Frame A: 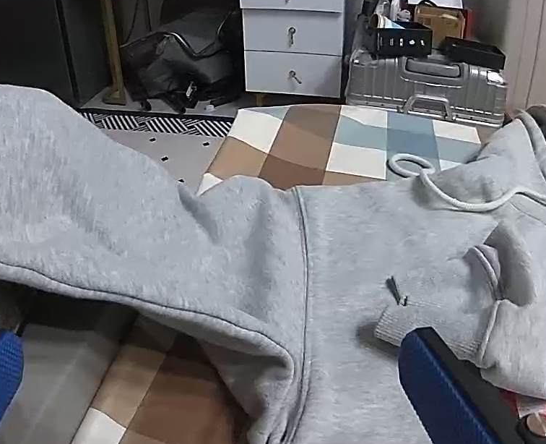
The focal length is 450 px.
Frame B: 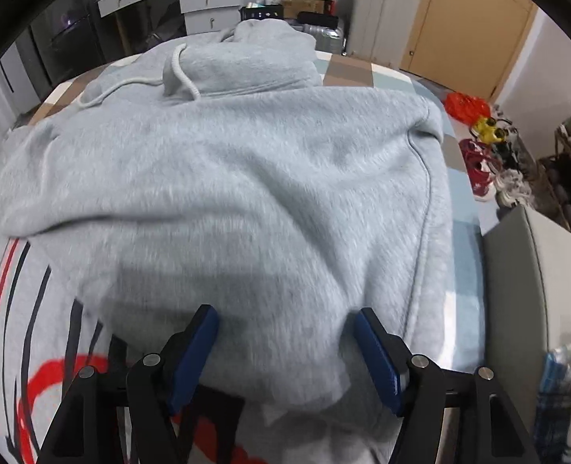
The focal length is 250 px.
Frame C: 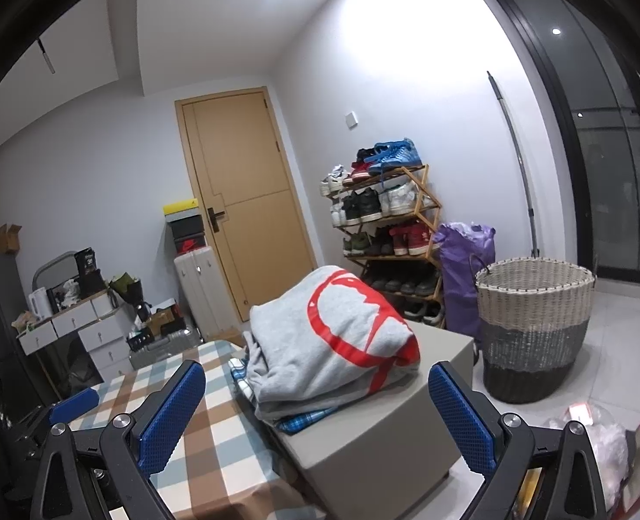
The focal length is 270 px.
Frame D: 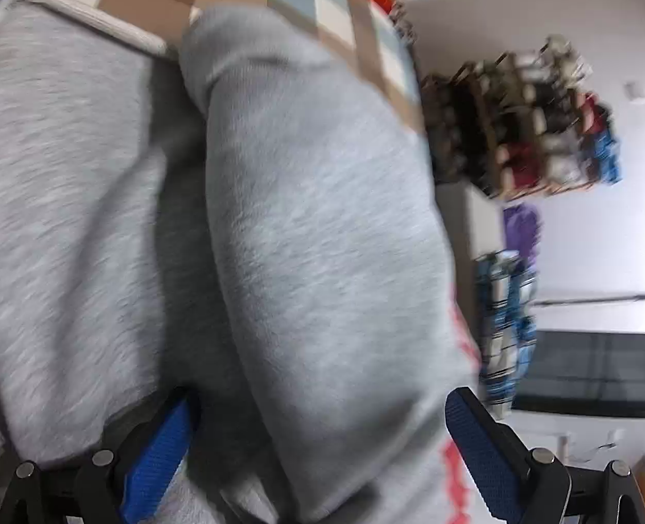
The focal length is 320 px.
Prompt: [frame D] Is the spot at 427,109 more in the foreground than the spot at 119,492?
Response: No

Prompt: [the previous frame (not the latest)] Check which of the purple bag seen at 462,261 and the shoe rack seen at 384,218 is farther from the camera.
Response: The more distant is the shoe rack.

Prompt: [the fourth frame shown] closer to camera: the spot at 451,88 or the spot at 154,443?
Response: The spot at 154,443, it seems.

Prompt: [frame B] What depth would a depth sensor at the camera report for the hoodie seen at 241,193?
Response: Around 4.8 in.

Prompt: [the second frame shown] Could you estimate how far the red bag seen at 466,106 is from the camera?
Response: The depth is 36.5 in.

